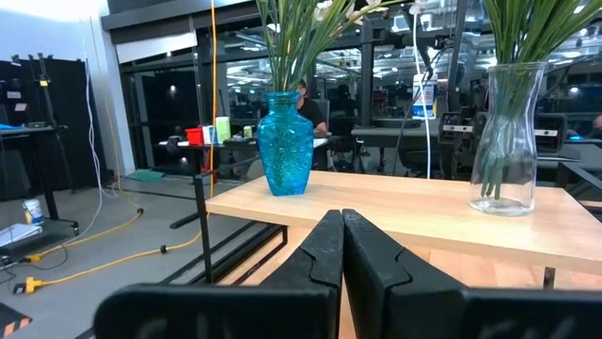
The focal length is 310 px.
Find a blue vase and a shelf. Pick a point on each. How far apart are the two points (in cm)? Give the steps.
Blue vase: pixel (286, 141), depth ≈ 37.0 cm
Shelf: pixel (414, 216), depth ≈ 31.1 cm
Offset across the image ≈ 15.7 cm
Depth offset = 37.0 − 31.1 = 5.9 cm
Total distance = √(offset across the image² + depth offset²) = √(15.7² + 5.9²) = 16.8 cm
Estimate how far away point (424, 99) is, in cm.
131.3
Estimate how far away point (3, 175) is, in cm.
262.8
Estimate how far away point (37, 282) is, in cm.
198.4
